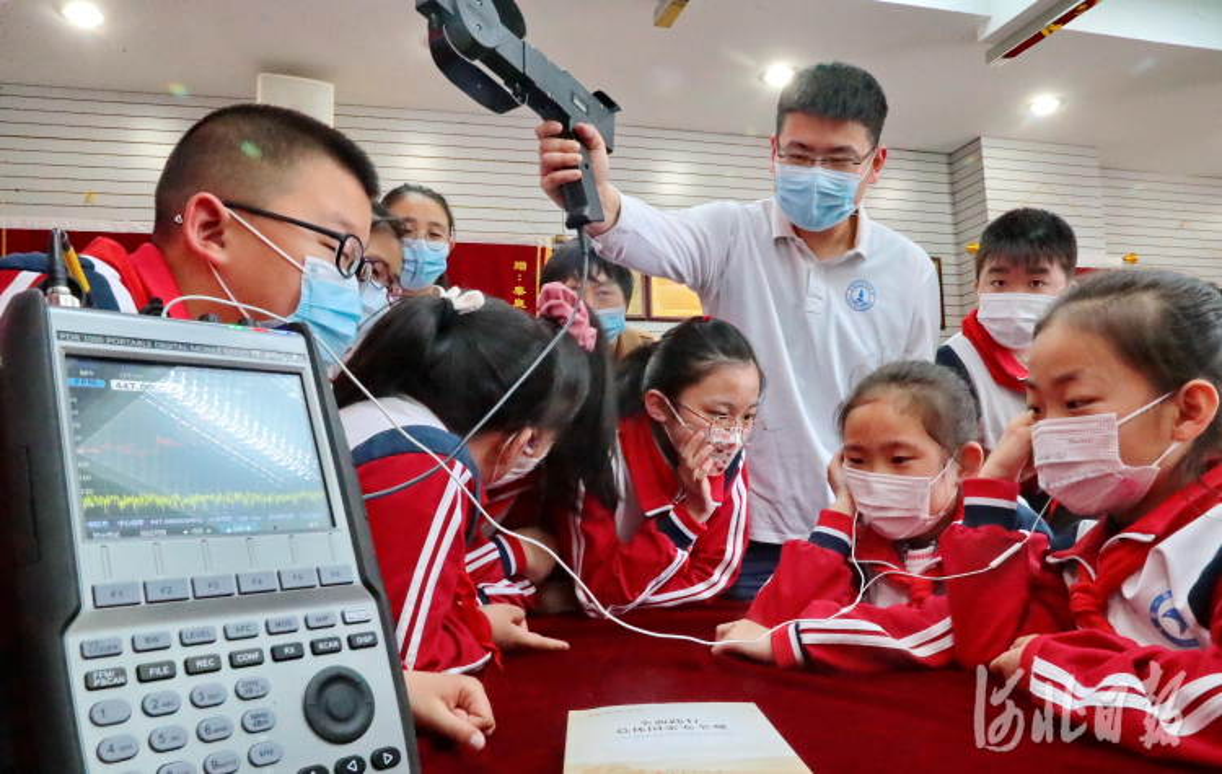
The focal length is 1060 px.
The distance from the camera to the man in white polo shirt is 162 centimetres.
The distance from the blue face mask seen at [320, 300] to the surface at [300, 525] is 40 centimetres.
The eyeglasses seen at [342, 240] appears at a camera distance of 99 centimetres.
